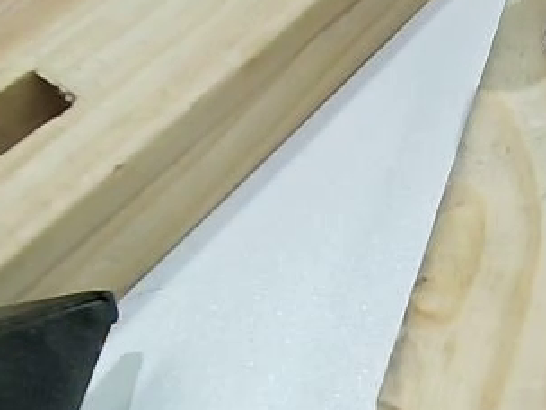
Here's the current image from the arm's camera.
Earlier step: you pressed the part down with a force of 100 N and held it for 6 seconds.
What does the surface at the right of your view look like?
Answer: Pale wood with visible grain
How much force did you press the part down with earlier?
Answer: I pressed the part down with a force of 100 N.
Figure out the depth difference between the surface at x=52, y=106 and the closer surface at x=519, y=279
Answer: 40 mm
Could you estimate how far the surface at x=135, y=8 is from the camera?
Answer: 135 mm
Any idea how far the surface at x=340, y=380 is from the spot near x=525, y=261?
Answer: 44 mm
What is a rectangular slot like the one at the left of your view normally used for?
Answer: Fitting another part into it
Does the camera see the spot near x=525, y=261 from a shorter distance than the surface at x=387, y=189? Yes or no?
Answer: Yes
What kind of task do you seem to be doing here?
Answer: I seem to be handling wooden parts, perhaps to put something together.
